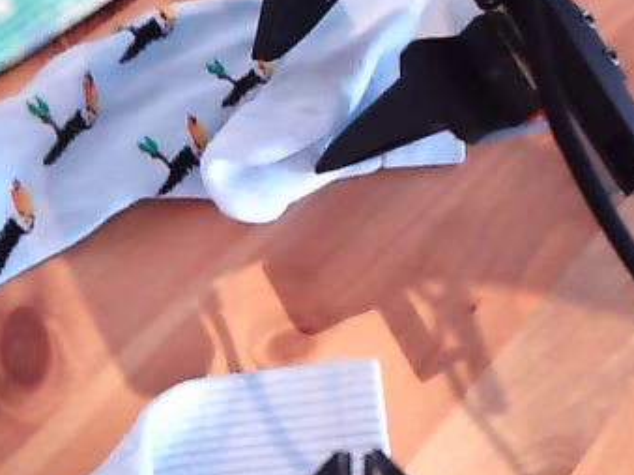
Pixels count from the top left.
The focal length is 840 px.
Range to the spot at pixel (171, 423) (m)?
0.25 m
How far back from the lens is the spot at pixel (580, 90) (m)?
0.22 m
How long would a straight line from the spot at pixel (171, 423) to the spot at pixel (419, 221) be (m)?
0.11 m
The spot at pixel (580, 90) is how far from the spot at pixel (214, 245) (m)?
0.13 m
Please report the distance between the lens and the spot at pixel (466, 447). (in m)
0.27 m
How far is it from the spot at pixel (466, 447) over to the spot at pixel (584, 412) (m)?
0.05 m
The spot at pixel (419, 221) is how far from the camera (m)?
0.30 m
